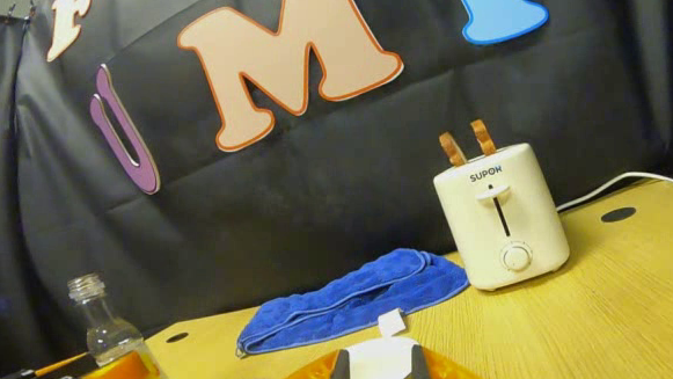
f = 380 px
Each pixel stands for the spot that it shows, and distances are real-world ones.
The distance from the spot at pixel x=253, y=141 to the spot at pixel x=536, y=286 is 58.9 cm.
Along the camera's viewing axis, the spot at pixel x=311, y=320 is 50.2 cm out.
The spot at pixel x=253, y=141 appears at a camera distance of 72.9 cm.
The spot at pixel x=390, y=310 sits 44.3 cm from the camera.
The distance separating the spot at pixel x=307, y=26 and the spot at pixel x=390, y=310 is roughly 60.7 cm.
